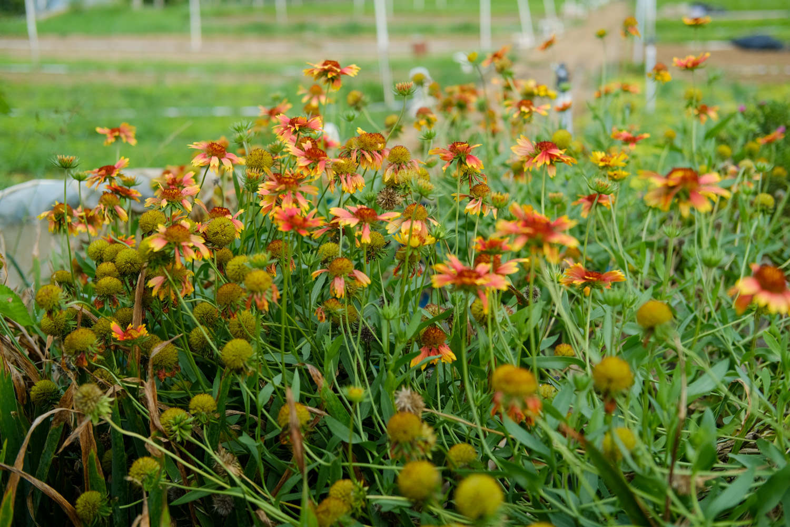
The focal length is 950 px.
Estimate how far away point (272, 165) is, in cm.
109.3
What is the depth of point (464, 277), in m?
0.827
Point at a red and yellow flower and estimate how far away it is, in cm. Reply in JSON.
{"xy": [685, 191], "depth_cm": 80.5}
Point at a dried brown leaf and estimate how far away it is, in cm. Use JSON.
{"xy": [295, 430], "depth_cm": 79.2}
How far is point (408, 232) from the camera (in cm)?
99.5
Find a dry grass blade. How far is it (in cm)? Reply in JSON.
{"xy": [152, 388], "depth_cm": 92.3}
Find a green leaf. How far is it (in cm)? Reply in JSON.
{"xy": [729, 495], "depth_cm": 78.8}
